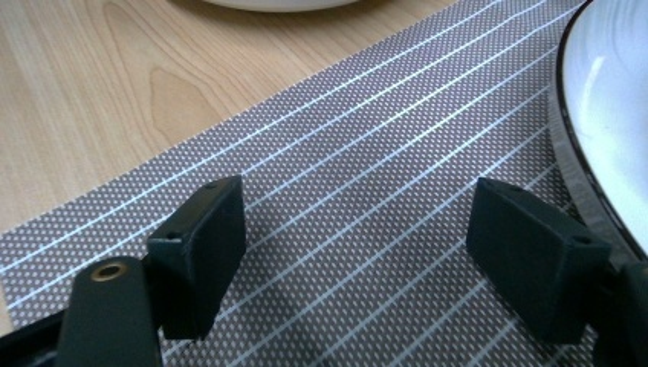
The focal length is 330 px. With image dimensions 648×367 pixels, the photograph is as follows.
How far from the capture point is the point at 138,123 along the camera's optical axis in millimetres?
130

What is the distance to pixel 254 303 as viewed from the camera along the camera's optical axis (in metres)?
0.098

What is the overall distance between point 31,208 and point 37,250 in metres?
0.017

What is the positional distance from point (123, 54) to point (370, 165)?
0.403ft

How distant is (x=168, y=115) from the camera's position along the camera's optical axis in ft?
0.434

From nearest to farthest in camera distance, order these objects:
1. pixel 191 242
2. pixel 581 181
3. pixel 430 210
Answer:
pixel 191 242 → pixel 581 181 → pixel 430 210

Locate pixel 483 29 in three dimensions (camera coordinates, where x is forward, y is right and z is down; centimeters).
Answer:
(15.8, 7.7, -7.3)

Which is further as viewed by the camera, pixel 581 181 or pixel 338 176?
pixel 338 176

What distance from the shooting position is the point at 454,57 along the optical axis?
0.149m

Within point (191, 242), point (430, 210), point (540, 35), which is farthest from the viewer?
point (540, 35)

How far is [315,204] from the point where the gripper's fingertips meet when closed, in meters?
0.012

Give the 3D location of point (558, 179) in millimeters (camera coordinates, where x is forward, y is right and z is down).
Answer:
(119, 85, -1)

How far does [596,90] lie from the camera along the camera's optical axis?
0.125 metres

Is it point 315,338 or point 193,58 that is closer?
point 315,338

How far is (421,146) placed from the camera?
0.125m

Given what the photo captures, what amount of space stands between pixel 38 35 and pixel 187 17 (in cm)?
6.8

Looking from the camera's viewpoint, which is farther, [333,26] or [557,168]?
[333,26]

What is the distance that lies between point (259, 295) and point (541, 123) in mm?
125

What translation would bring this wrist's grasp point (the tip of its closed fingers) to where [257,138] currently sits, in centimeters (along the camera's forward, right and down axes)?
(1.4, -3.4, -2.4)

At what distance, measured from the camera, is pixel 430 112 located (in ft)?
0.437

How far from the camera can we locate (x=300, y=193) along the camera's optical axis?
11.5 cm

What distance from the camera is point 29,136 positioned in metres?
0.127

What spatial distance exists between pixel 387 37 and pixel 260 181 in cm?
9.3

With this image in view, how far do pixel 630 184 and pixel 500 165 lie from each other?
38 millimetres

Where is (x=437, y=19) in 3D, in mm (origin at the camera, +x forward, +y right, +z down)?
(162, 56, -80)

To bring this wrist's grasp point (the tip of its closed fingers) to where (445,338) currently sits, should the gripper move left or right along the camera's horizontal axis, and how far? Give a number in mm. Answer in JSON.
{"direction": "right", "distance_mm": 26}

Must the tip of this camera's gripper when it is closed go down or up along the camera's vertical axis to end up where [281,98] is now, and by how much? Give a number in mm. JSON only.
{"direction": "up", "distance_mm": 41}
